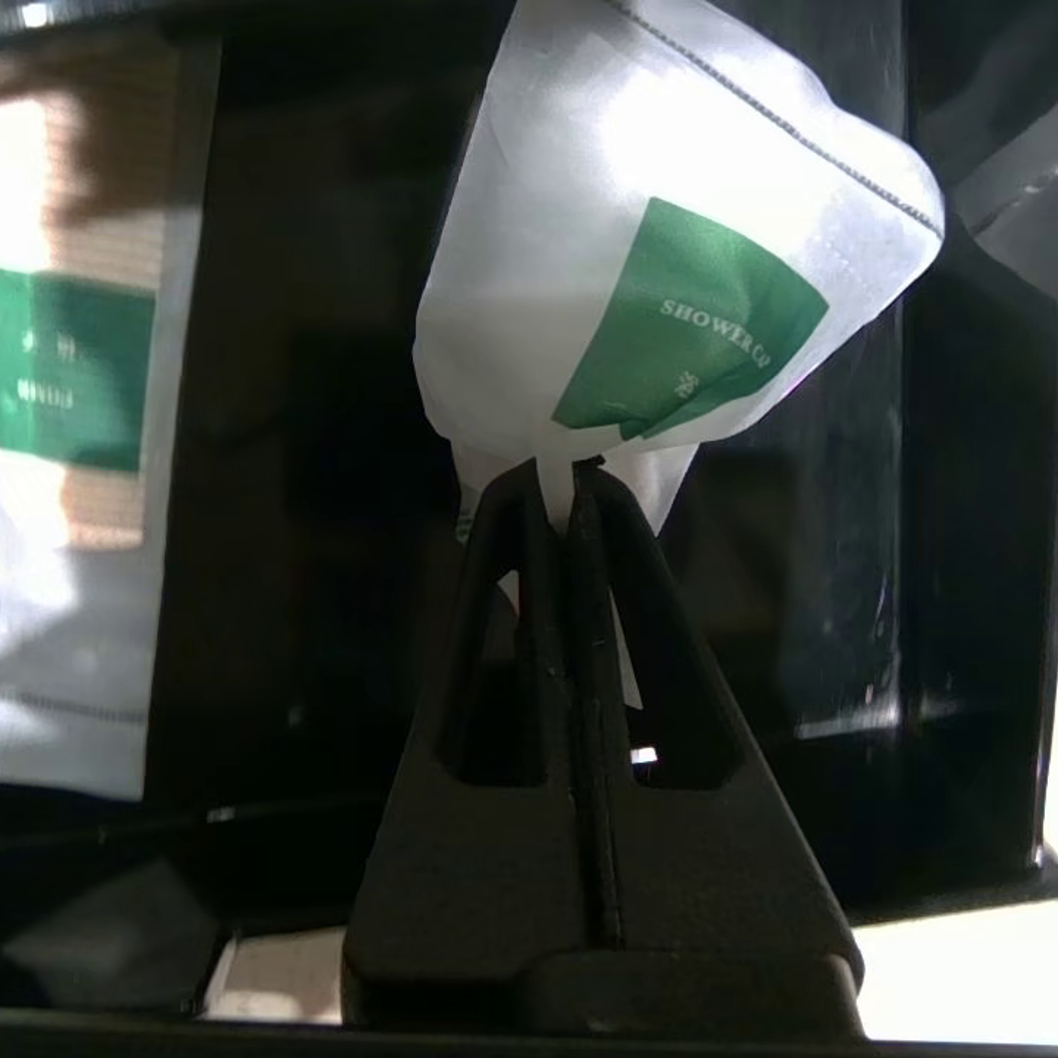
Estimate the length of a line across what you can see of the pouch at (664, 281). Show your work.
Actual size ≈ 5.3 cm
Edge pixels: (445, 217), (849, 336)
Apparent size = √((849 − 445)² + (336 − 217)²) = 421 px
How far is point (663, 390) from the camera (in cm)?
11.3
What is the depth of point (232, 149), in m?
0.135
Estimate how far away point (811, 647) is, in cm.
16.5
